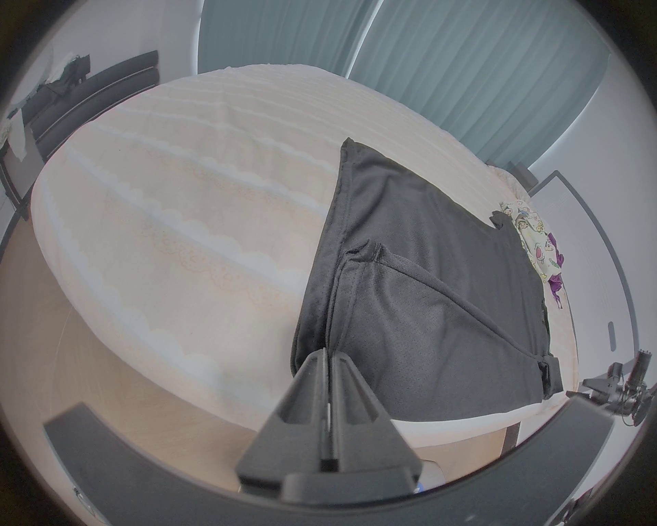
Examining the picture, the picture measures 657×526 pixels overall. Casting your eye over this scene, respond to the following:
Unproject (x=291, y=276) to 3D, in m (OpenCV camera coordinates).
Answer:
(-0.025, 0.010, 0.127)

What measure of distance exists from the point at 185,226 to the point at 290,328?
11.3cm

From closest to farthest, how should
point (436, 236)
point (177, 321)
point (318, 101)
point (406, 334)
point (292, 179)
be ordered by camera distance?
point (177, 321)
point (406, 334)
point (292, 179)
point (436, 236)
point (318, 101)

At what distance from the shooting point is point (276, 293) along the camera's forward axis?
0.386 feet

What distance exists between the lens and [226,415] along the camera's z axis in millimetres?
79

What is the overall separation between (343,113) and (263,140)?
267 millimetres

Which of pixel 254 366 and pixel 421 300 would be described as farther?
pixel 421 300

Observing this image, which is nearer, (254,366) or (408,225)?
(254,366)

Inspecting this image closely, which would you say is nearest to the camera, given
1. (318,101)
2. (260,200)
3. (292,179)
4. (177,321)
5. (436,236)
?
(177,321)

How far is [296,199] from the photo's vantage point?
0.536 feet

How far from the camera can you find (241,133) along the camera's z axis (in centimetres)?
19.5

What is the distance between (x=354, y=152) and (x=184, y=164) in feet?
0.698

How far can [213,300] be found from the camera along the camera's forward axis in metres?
0.102

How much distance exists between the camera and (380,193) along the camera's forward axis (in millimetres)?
203

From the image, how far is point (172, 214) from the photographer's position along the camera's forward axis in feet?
0.383

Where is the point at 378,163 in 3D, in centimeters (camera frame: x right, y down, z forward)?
(7.5, -14.5, 23.2)

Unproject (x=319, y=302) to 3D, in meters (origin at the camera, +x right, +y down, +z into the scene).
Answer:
(-0.005, 0.026, 0.117)

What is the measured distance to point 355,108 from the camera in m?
0.399

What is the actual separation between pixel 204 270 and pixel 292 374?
0.295 feet

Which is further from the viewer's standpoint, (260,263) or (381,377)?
(260,263)

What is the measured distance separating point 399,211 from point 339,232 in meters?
0.095

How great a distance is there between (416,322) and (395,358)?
1.36 inches

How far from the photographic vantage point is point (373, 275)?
0.451ft
